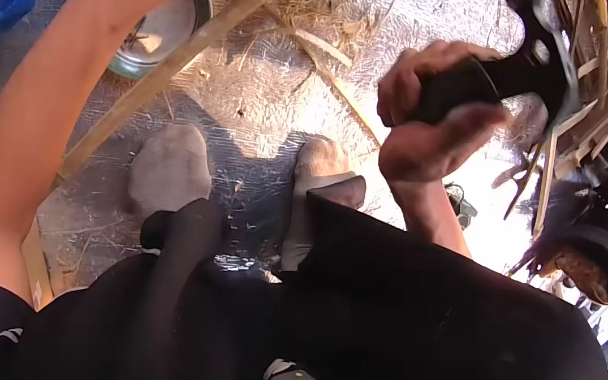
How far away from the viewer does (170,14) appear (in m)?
0.299

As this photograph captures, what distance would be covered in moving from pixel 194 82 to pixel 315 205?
0.191 metres

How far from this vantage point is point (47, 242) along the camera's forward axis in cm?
41.9

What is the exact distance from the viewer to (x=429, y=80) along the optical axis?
19.5 centimetres

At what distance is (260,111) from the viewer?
1.265ft

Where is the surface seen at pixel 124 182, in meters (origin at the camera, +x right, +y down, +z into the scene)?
(-0.223, -0.006, 0.393)

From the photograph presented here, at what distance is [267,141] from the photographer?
1.342ft

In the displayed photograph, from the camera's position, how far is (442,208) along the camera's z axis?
293 millimetres

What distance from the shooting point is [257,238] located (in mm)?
501

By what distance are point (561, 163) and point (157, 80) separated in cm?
74.7

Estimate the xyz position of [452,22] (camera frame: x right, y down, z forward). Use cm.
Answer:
(19.8, -20.4, 37.7)

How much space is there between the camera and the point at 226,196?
436 mm

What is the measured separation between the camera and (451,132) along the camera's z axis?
7.13 inches

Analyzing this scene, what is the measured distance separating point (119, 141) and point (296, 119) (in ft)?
0.694

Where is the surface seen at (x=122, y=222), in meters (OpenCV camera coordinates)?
(-0.253, 0.051, 0.440)
